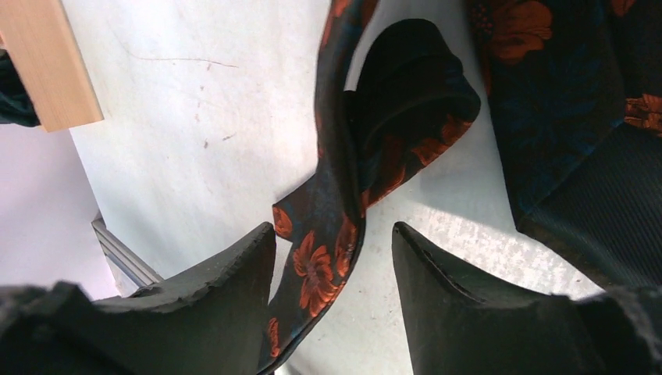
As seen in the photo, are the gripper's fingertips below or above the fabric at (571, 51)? below
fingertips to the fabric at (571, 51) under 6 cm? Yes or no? no
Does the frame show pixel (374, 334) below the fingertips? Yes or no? yes
